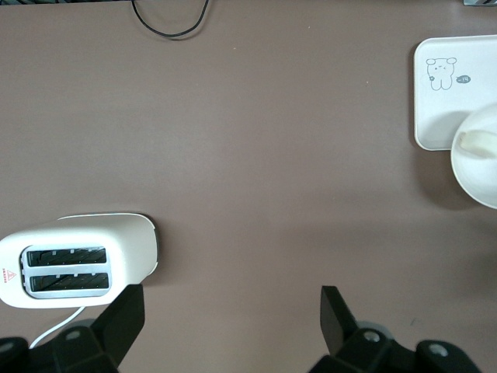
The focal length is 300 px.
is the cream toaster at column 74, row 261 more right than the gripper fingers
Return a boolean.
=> false
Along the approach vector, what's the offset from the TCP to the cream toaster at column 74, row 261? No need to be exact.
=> about 13 inches
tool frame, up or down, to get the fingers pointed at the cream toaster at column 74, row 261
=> down
